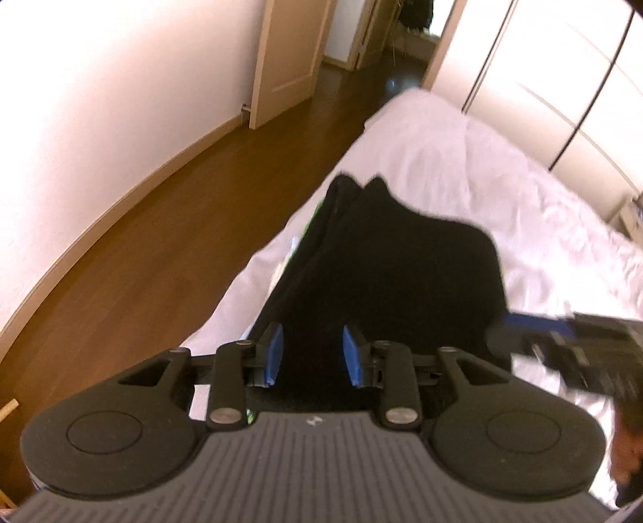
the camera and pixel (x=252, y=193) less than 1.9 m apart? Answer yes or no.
yes
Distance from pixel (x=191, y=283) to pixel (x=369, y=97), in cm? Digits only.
230.0
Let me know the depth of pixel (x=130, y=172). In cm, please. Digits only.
107.3
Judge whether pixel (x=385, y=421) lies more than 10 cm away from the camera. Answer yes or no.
no
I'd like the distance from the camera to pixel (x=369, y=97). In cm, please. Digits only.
244.2
